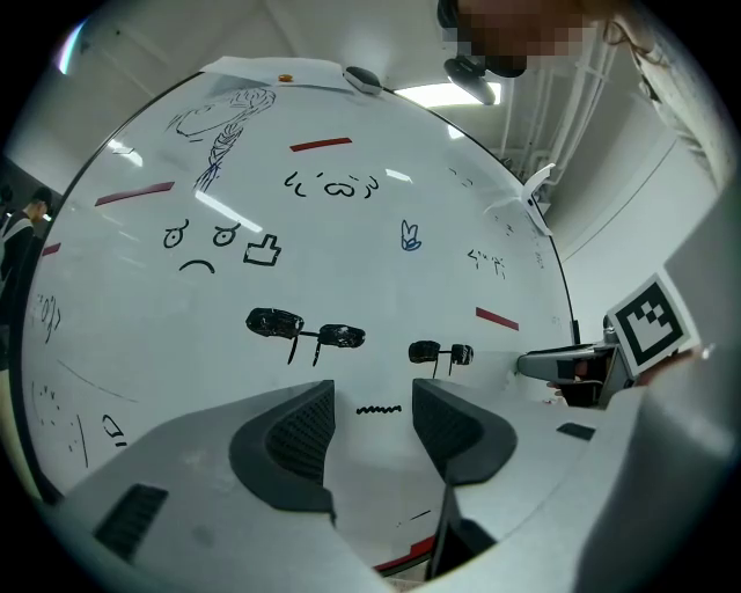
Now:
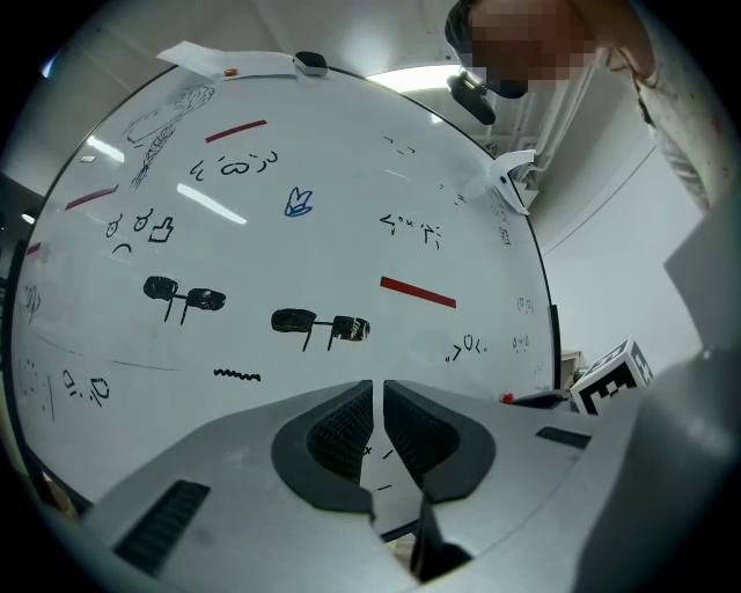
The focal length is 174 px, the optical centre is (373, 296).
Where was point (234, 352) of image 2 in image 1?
[376, 389]
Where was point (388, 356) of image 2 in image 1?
[484, 375]
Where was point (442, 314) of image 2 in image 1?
[512, 336]
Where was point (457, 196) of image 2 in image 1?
[507, 226]
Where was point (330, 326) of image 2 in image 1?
[449, 353]
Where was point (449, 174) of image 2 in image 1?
[497, 204]
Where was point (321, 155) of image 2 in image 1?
[412, 186]
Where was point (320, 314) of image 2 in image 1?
[442, 344]
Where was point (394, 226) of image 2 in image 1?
[477, 260]
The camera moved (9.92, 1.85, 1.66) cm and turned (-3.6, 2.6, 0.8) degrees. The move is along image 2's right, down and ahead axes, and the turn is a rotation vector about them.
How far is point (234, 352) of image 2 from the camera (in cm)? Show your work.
Match in image 1: (376, 389)
Lens distortion: too large to triangulate
Depth ~ 10.5 cm
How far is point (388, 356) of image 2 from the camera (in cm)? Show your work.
Match in image 1: (484, 375)
Lens distortion: too large to triangulate
Depth ~ 15.4 cm
